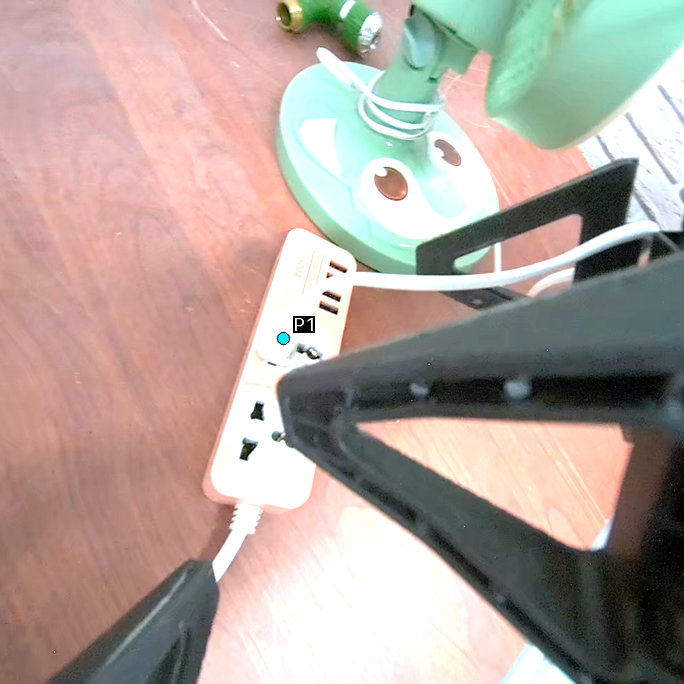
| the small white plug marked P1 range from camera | 8 inches |
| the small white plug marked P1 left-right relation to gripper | left |
